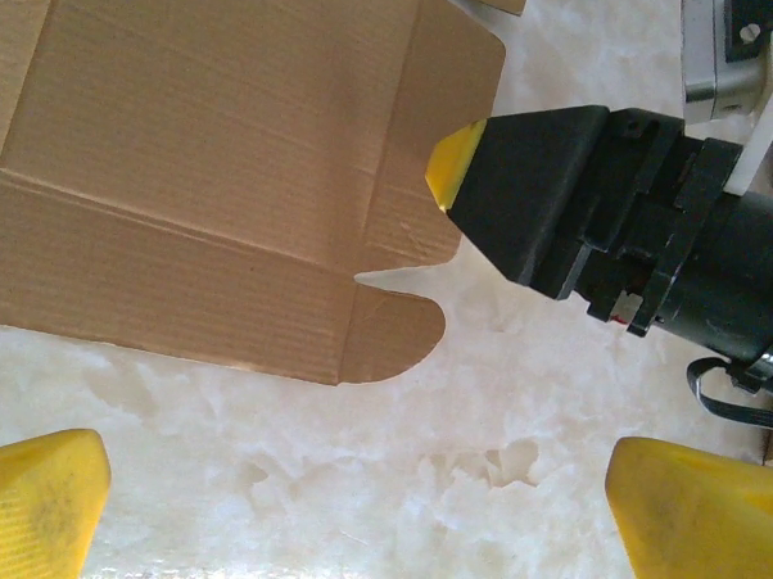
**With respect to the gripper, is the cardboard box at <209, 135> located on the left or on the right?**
left

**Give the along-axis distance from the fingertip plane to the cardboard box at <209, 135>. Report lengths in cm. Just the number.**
13.7

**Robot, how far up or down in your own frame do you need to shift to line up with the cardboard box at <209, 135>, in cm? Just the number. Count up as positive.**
3.3

